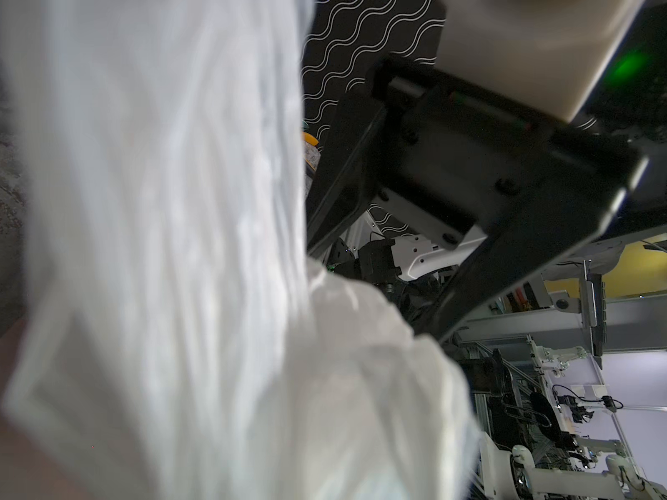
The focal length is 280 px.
The spot at pixel [296, 453]: more than 13 cm from the lens or not?
Answer: no
which is nearer, the spot at pixel [464, 272] or the spot at pixel [271, 399]
Answer: The spot at pixel [271, 399], it seems.
What depth does the camera see the spot at pixel [394, 17] at?
Answer: 51.9 cm.
